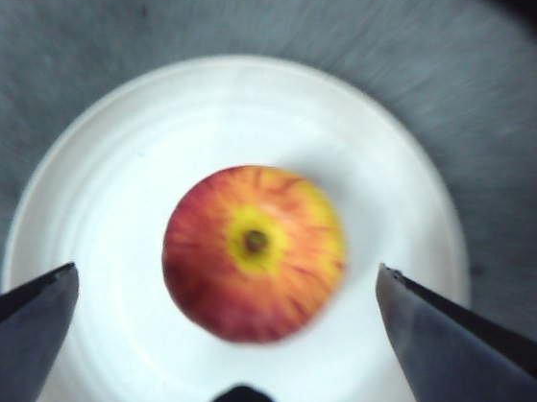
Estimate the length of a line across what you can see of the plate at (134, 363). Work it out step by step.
Actual size ≈ 15.4 cm
Opposite edges: (235, 56), (235, 384)
Size in pixels = 384 − 56 = 328 px
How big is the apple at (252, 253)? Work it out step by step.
Actual size ≈ 6.3 cm
Opposite edges: (162, 253), (344, 253)
Size in pixels = 344 − 162 = 182 px
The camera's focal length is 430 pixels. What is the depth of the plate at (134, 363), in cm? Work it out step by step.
Distance = focal length × actual size ÷ size in pixels = 430 × 15.4 ÷ 328 = 20.2 cm
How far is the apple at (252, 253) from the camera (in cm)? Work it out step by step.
Distance = focal length × actual size ÷ size in pixels = 430 × 6.3 ÷ 182 = 14.9 cm
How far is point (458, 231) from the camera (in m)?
0.210
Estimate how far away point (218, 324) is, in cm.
14.6
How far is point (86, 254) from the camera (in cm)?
21.4
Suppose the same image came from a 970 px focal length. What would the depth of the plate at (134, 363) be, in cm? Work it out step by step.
Distance = focal length × actual size ÷ size in pixels = 970 × 15.4 ÷ 328 = 45.5 cm
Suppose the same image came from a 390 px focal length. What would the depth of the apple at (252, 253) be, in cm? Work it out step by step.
Distance = focal length × actual size ÷ size in pixels = 390 × 6.3 ÷ 182 = 13.5 cm
